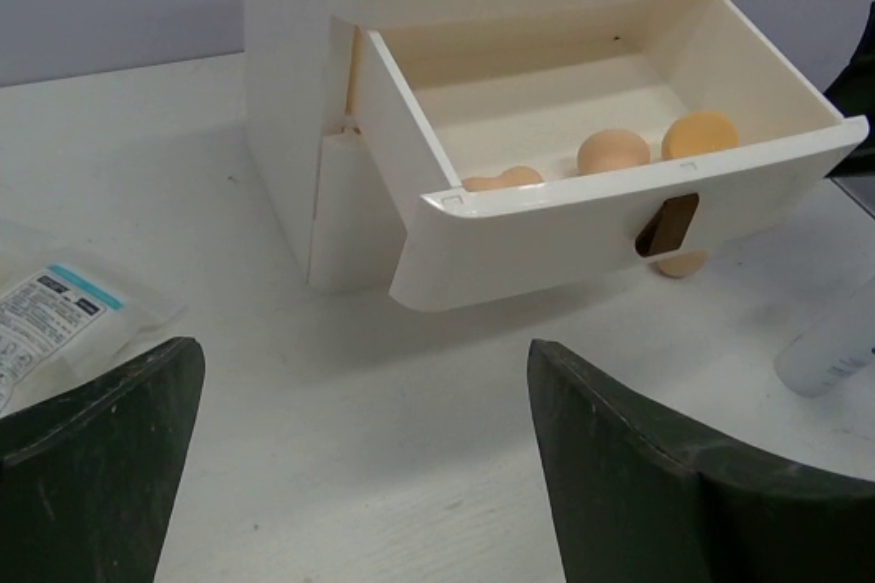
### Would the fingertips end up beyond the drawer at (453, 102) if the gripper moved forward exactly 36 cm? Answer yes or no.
Yes.

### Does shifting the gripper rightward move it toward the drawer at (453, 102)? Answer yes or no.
Yes.

